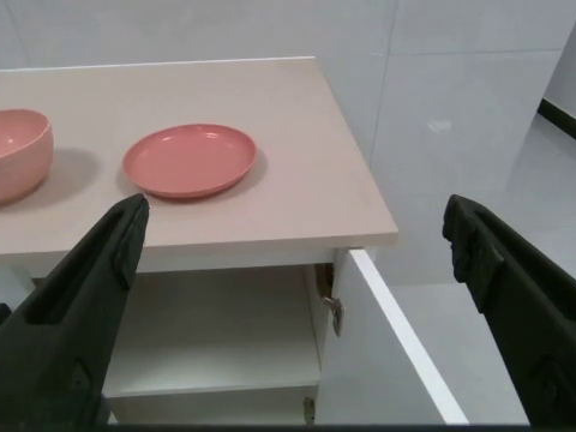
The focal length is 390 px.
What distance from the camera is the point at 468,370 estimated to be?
1.095 m

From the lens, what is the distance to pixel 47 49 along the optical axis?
802 millimetres

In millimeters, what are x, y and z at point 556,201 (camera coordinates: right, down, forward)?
(1059, -60, 1593)

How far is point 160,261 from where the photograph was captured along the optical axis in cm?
40.0

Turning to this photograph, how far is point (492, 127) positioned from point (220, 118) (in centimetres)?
76.5

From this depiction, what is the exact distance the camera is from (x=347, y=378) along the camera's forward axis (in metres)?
0.491

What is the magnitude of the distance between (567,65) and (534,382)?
2.326 meters

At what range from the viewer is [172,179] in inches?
19.21

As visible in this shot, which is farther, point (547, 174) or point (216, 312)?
point (547, 174)

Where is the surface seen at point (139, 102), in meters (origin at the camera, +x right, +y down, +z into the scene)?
(-0.258, -0.195, 0.661)

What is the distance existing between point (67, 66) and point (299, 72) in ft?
1.651

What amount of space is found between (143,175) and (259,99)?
0.897ft

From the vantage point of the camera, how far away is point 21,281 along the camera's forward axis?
0.397 meters

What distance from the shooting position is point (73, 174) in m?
0.495

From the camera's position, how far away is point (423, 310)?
47.70 inches

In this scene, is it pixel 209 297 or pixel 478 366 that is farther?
pixel 478 366

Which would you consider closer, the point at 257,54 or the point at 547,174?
the point at 257,54
